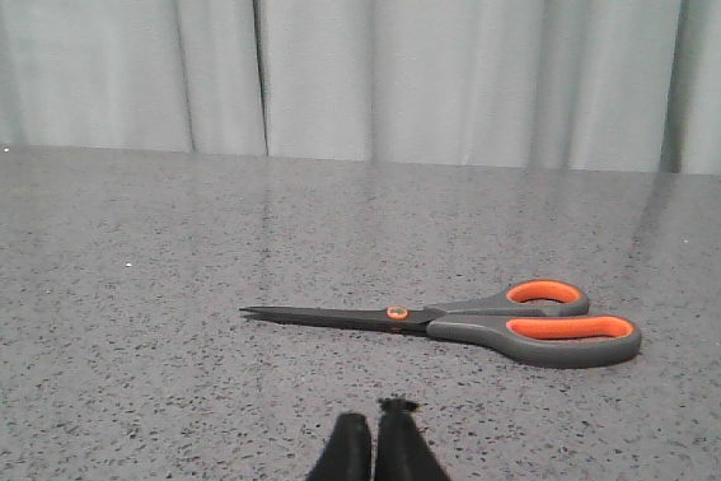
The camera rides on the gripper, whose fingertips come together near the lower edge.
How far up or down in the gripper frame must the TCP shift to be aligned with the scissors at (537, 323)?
Move 6cm down.
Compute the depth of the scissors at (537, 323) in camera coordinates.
Around 31cm.
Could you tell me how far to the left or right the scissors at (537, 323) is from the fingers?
8cm right or so.
